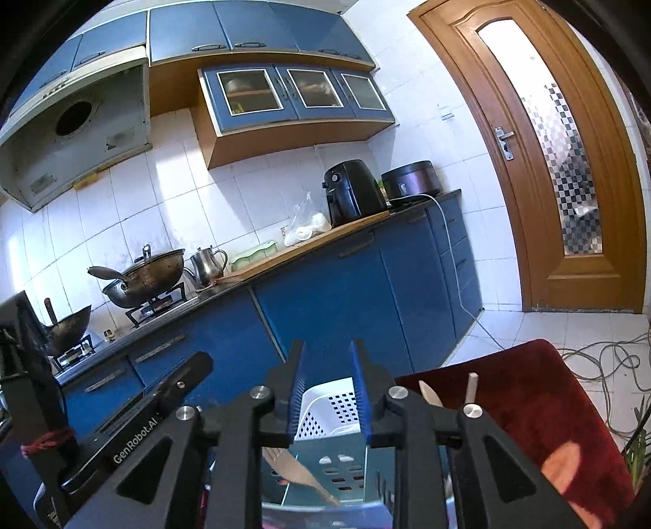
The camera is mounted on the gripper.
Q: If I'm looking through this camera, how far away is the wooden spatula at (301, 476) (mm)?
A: roughly 149 millimetres
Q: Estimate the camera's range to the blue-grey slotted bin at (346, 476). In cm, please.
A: roughly 17.4 centimetres
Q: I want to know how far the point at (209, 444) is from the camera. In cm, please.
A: roughly 6.5 centimetres
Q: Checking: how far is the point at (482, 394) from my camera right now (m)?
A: roughly 0.273 metres
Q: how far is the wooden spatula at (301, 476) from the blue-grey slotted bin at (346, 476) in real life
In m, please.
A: roughly 0.051 metres
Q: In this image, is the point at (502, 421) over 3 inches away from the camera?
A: yes
